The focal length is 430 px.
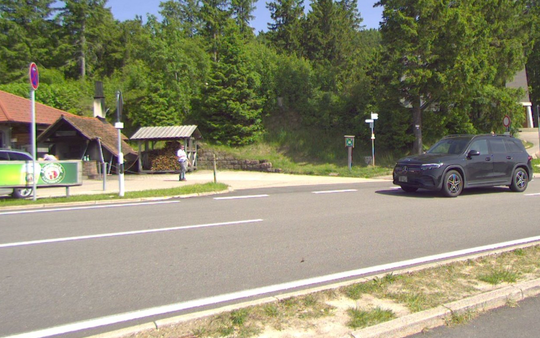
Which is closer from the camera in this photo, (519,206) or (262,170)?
(519,206)

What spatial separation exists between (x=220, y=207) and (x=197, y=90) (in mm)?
22433

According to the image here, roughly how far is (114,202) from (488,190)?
9.69m

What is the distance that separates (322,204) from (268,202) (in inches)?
47.0

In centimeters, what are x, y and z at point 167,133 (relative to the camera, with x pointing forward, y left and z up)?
(2684, 616, 213)

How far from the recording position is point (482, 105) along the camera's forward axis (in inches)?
1326

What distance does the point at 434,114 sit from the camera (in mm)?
25946

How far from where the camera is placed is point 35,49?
57.9 metres

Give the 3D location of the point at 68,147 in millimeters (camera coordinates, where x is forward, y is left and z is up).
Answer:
(28716, 12715, 1356)

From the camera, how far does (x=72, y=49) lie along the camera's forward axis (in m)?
60.0

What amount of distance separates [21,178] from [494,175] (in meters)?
12.2

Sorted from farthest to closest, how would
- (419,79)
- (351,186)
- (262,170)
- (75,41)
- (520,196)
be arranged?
1. (75,41)
2. (262,170)
3. (419,79)
4. (351,186)
5. (520,196)

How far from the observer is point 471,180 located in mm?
11300

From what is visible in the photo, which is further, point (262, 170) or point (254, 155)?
point (254, 155)

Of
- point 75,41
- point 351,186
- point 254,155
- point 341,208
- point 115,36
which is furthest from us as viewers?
point 115,36

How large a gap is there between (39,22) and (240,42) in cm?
4106

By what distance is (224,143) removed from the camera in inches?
1175

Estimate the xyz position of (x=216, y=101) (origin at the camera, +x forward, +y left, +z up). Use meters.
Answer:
(29.45, 3.56, 4.42)

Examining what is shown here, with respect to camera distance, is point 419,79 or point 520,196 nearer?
point 520,196

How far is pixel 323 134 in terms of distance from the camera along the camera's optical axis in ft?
95.1

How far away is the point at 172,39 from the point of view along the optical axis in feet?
109

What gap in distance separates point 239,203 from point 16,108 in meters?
24.3

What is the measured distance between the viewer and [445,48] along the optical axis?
24.5 metres
